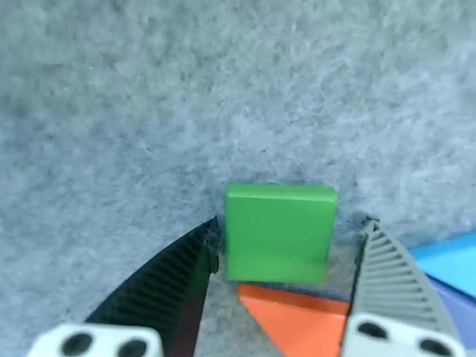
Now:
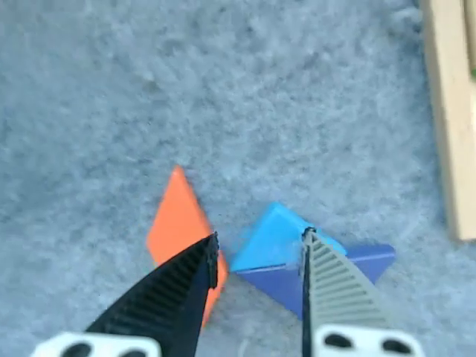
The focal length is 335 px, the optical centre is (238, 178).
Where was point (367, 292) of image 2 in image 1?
on the gripper
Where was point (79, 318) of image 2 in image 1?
out of view
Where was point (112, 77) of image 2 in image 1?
[199, 207]
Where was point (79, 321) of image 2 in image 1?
out of view
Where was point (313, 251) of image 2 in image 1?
on the gripper
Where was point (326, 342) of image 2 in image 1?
on the gripper
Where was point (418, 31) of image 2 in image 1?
out of view
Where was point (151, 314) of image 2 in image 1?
on the gripper
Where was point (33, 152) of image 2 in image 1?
[97, 263]
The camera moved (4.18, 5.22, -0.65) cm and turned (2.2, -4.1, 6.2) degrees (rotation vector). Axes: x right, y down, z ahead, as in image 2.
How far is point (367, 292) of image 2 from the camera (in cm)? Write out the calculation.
Same point in image 1: it moves with the camera, so can't triangulate
Depth ≈ 8.7 cm
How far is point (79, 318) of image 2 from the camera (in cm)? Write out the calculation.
Same point in image 1: out of view, so can't triangulate
Depth ≈ 16.3 cm
